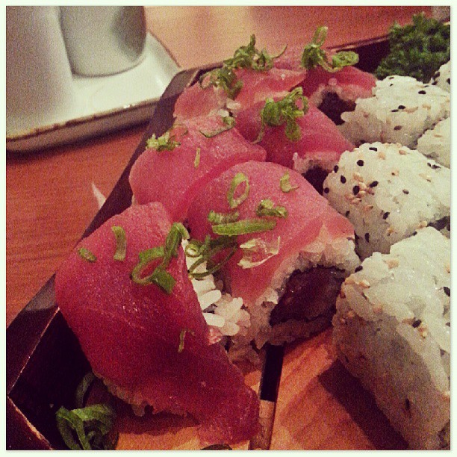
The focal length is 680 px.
depth from camera for the scallion garnish at pixel (244, 227)
Tell me briefly.
7.1 inches from the camera.
Which of the surface at (17, 266) and the white saucer at pixel (104, 102) is at the front, depth-wise? Tell me briefly.
The surface at (17, 266), I think.
At what distance from the camera does the raw tuna slice at pixel (151, 331) appear? Tell me briefly.
Roughly 6.7 inches.
